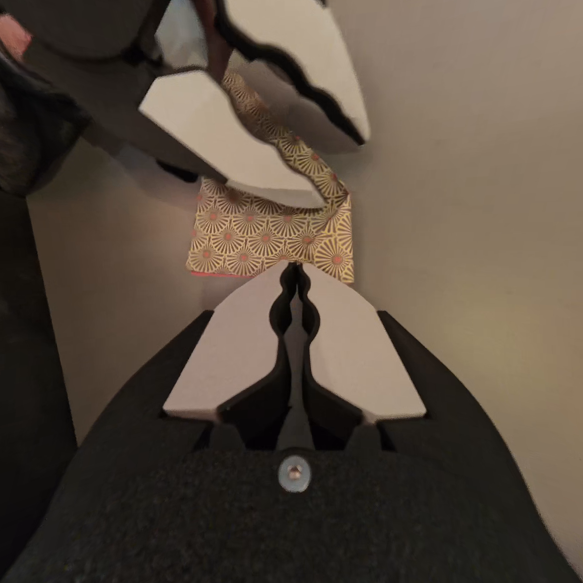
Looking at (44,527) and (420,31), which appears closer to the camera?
(44,527)

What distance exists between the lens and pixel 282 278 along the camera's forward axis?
111 millimetres

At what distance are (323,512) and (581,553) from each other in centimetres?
15.4

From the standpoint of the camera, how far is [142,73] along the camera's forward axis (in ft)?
0.323

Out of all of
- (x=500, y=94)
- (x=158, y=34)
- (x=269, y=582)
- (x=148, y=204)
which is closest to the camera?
(x=269, y=582)

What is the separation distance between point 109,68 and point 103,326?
0.153 m

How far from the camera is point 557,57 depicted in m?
0.133

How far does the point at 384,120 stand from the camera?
0.154 m

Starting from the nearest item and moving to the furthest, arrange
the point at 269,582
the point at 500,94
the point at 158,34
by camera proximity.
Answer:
1. the point at 269,582
2. the point at 158,34
3. the point at 500,94

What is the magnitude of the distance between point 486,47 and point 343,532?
0.728 ft

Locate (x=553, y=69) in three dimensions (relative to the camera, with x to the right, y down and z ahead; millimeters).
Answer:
(135, -114, 133)

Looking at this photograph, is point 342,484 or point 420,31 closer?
point 342,484

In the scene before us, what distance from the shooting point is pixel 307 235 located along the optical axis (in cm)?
15.7

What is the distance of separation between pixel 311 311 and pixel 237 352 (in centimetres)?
3.1

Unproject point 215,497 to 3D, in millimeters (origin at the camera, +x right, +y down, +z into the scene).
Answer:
(-13, 35, 47)

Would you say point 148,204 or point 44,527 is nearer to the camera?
point 44,527

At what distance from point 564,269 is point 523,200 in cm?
3.8

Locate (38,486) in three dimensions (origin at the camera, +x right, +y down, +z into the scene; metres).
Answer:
(-0.145, 0.112, 0.161)

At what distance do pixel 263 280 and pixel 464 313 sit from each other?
0.103 meters

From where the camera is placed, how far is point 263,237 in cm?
16.5

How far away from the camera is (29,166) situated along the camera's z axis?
0.208 metres

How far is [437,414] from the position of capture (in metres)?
0.063

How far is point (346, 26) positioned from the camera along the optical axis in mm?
165
